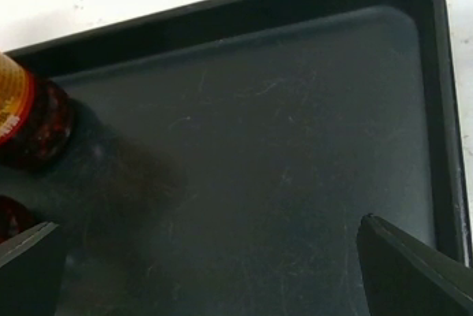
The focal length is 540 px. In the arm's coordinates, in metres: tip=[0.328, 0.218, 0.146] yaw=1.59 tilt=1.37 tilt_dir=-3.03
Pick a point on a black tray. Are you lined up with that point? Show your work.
Black tray: pixel (257, 118)
Where the gripper would land if it went straight down: (335, 314)
Gap right in the image ≈ -0.033 m
Gap up in the image ≈ 0.113 m
Image right, in the arm's axes = (cos(yaw), sin(yaw)) = (cos(1.59), sin(1.59)) = (-0.019, 1.000)
Image up, in the arm's axes = (-sin(yaw), cos(yaw)) = (-1.000, -0.019)
Move = gap right * image right + gap up * image up = -0.033 * (-0.019, 1.000) + 0.113 * (-1.000, -0.019) = (-0.112, -0.035) m
Target = tip + move = (0.328, 0.218) + (-0.112, -0.035) = (0.216, 0.183) m
Distance to move = sqrt((-0.112)^2 + (-0.035)^2) = 0.117 m
Lined up (within 0.02 m)? 0.117 >= 0.02, so no
